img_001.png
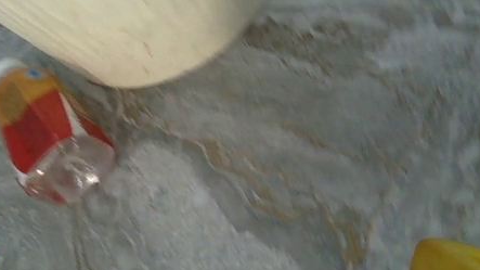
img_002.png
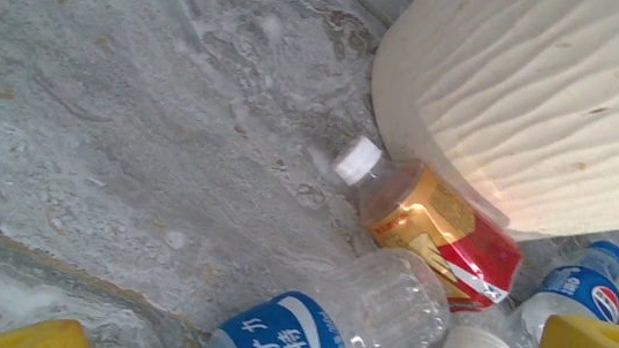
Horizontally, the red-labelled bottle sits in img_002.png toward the right.
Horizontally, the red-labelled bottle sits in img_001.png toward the left.
